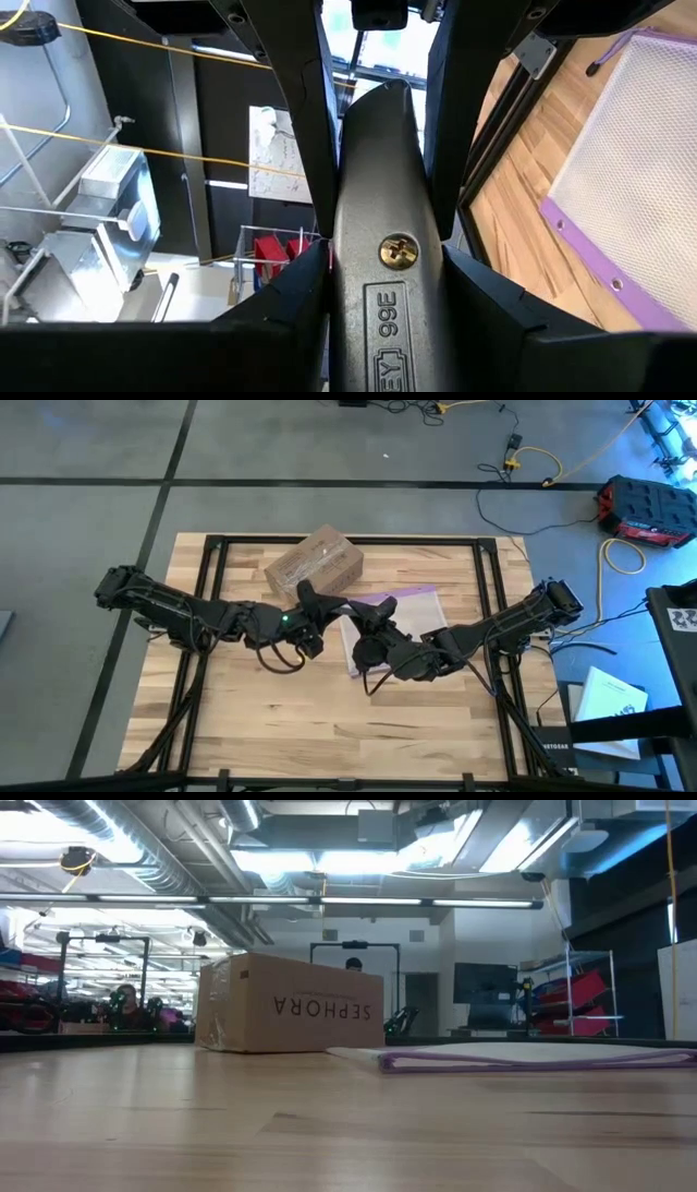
Which way and how far, on each of its three axes, should the hand travel to reach the grey utility knife at pixel column 375, row 218, in cm? Answer in a sentence.
=> In gripper coordinates, the offset from the fingertips to the grey utility knife at pixel column 375, row 218 is 0.4 centimeters to the left, 1.9 centimeters up and 1.1 centimeters back.
